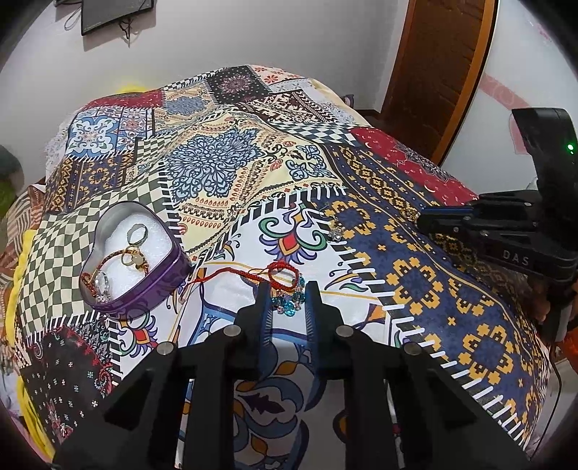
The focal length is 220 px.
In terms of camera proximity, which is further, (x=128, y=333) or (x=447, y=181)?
(x=447, y=181)

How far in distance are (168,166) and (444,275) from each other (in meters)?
0.293

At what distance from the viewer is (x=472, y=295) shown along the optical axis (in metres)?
0.114

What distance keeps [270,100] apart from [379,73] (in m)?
1.764

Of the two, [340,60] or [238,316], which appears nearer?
[238,316]

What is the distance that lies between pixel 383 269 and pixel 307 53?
1.621 m

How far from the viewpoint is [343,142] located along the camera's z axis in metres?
0.265

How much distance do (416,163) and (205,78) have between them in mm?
663

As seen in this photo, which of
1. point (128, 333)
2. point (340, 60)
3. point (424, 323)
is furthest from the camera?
point (340, 60)

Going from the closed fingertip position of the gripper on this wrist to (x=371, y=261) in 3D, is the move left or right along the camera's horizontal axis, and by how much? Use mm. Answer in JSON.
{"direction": "right", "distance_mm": 55}

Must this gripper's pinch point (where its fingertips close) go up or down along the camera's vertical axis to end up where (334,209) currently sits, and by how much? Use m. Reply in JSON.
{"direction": "up", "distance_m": 0.054}

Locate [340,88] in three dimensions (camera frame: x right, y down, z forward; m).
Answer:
(0.418, -1.200, 1.521)

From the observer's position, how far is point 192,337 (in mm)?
115

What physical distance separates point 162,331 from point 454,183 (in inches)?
14.55

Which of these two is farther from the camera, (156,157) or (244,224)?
(156,157)

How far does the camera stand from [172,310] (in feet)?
0.475

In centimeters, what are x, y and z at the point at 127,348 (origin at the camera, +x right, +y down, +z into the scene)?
(-12.5, 8.9, 11.9)

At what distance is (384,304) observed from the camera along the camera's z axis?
118mm

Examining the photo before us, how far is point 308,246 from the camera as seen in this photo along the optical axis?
147 millimetres

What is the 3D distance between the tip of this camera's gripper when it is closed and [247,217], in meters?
0.063

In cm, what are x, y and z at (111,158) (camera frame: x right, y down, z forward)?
(-32.7, -13.7, 29.4)

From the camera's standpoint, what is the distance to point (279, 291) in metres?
0.123

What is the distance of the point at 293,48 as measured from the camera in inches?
42.84

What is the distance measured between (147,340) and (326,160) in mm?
235

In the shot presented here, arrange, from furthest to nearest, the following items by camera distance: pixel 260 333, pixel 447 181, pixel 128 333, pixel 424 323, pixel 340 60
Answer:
pixel 340 60 → pixel 447 181 → pixel 128 333 → pixel 424 323 → pixel 260 333

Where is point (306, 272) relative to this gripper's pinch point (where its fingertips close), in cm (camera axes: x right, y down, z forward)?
(1.1, -1.1, 0.3)

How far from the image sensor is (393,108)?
1641mm
